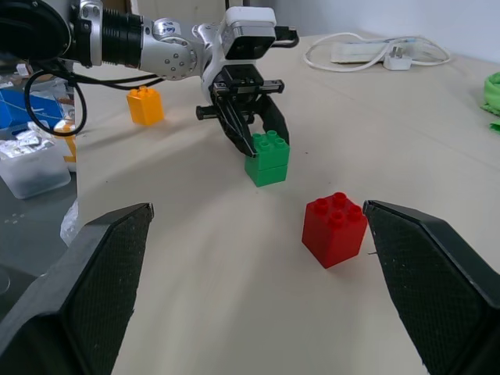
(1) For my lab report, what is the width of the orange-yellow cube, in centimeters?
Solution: 4.5
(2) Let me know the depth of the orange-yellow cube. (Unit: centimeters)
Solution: 41.0
